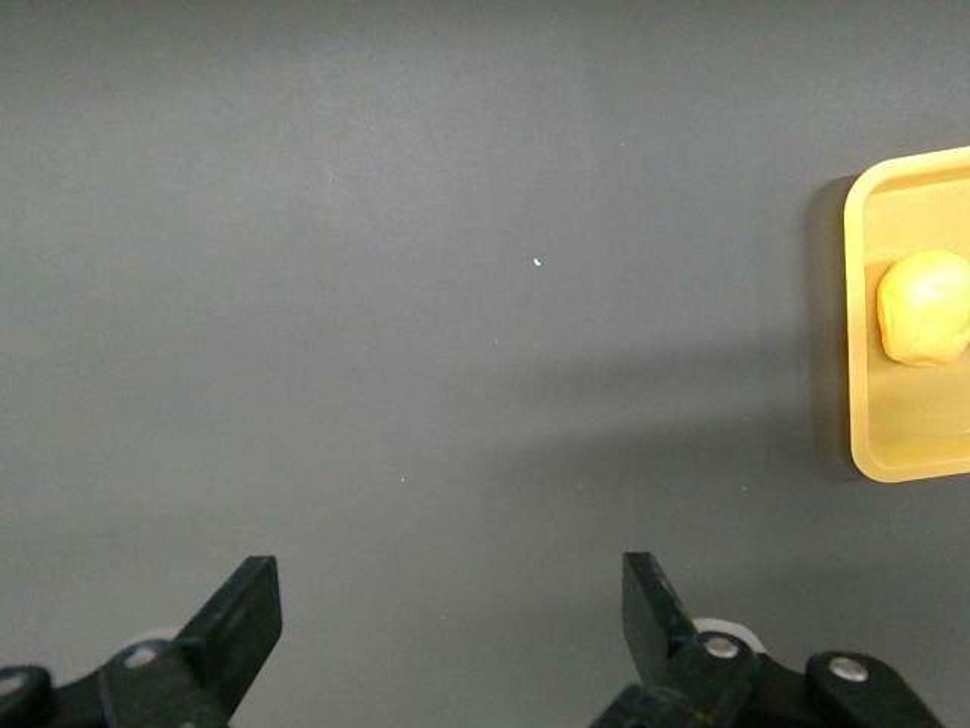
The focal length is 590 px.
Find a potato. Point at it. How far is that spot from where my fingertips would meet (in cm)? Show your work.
Where the fingertips would meet: pixel (452, 592), depth ≈ 16.4 cm
Potato: pixel (925, 308), depth ≈ 44.5 cm
Forward = object depth − fingertip depth = 44.5 − 16.4 = 28.1 cm
Right of the fingertips ≈ 34.3 cm
Down from the fingertips ≈ -11.0 cm
Straight-line distance = √(forward² + right² + down²) = √(28.1² + 34.3² + (-11.0)²) = 45.7 cm
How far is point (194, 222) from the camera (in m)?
0.48
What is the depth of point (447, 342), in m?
0.50
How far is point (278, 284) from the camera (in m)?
0.49
